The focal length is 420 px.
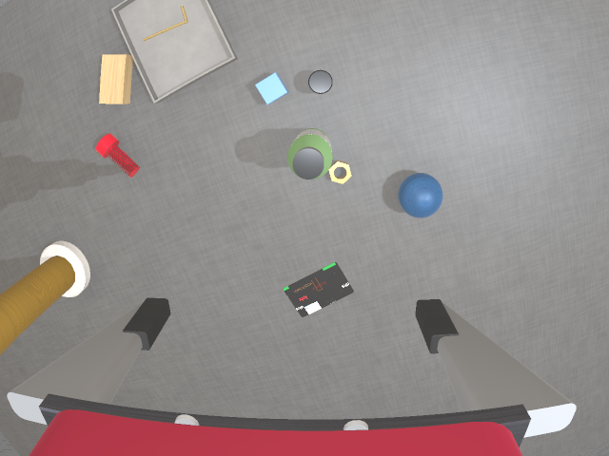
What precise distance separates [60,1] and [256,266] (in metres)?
0.48

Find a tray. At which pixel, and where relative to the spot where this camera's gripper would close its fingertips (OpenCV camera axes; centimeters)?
(174, 47), offset (-16.3, -25.9, 34.3)

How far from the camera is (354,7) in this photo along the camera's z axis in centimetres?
46.2

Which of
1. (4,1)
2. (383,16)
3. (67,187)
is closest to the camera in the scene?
(383,16)

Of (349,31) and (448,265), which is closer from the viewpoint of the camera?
(349,31)

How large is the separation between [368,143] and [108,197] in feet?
1.21

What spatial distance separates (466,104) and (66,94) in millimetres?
549

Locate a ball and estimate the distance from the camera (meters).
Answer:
(420,195), 0.477 meters

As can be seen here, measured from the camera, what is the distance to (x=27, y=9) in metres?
0.47

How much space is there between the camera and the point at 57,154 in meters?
0.54

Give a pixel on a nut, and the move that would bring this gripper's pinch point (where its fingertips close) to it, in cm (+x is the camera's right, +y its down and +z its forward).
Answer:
(340, 179), offset (4.9, -8.9, 37.9)

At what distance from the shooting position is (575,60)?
0.46 meters

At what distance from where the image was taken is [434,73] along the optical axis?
0.48 meters

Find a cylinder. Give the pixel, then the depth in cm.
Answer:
(320, 82), 46.0 cm

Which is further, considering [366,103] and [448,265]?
[448,265]

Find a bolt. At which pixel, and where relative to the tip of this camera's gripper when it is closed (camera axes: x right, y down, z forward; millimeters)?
[116,154], offset (-245, -125, 371)

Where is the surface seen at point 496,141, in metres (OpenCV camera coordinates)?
(0.253, -0.116, 0.504)

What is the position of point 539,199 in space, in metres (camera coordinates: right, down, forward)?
(0.331, -0.040, 0.525)

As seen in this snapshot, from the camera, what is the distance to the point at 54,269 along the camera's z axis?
53.2 centimetres

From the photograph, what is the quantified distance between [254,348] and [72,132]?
420 millimetres

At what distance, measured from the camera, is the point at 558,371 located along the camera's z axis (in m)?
0.62

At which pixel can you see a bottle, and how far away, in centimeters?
(310, 154), 38.9 centimeters

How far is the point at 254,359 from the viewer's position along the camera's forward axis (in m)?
0.62
